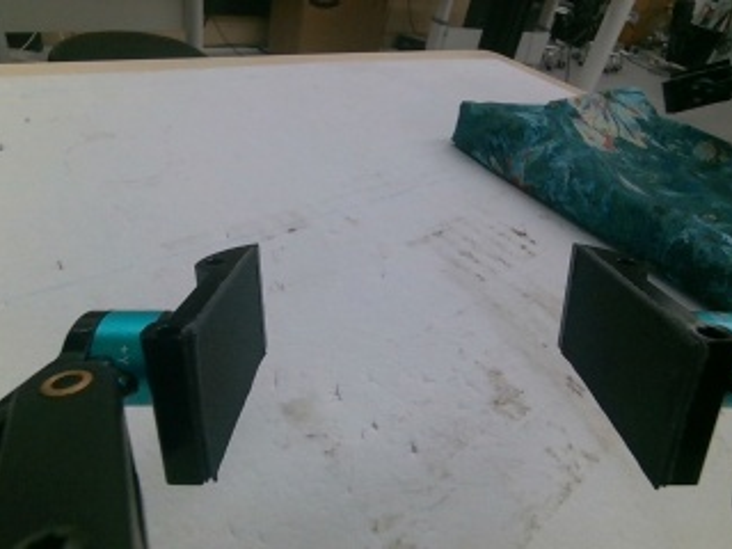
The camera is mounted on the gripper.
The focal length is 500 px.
The distance between the lens and the spot at (634, 67) is 362.3 cm.
In the real scene, the spot at (383, 264) and the spot at (593, 51) are separated by 221.6 cm, point to point.
Along the camera's viewing axis, the spot at (486, 502) is 14.6 cm out.
The spot at (67, 378) has a depth from the camera of 6.9 cm.
